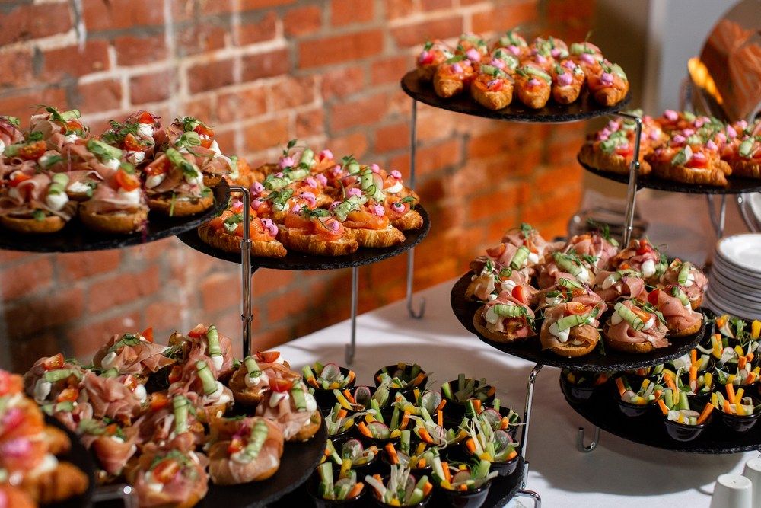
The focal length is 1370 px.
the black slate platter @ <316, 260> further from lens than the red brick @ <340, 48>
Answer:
no
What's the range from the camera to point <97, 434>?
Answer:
around 1.40 m
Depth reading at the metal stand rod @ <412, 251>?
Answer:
around 2.01 m
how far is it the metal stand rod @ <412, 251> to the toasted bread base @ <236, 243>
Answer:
around 0.43 m
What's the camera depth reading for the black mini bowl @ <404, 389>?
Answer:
around 1.70 m
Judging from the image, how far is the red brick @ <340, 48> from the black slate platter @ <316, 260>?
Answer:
around 0.91 m
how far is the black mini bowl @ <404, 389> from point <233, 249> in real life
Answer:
around 0.27 m
